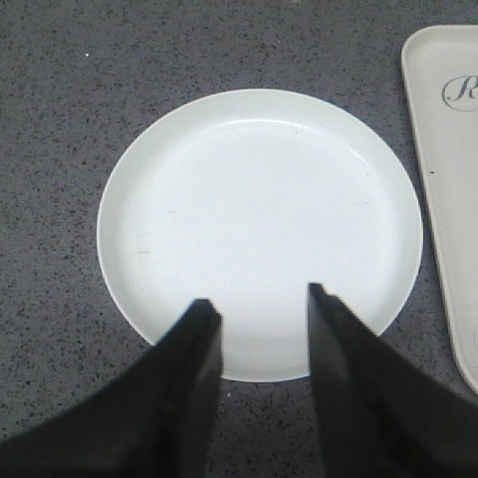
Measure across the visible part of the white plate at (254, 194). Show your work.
True span ~ 18.2 cm
Opposite edges: (121, 310), (394, 155)
Span in pixels = sqrt((394 - 121)**2 + (310 - 155)**2) = 314 px
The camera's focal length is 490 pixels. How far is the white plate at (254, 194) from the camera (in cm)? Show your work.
Distance = focal length * true span / span in pixels = 490 * 18.2 / 314 = 28.4 cm
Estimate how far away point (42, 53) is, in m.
0.36
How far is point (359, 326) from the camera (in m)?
0.10
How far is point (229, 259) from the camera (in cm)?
28.9
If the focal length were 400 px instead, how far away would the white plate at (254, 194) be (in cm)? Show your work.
Distance = focal length * true span / span in pixels = 400 * 18.2 / 314 = 23.2 cm
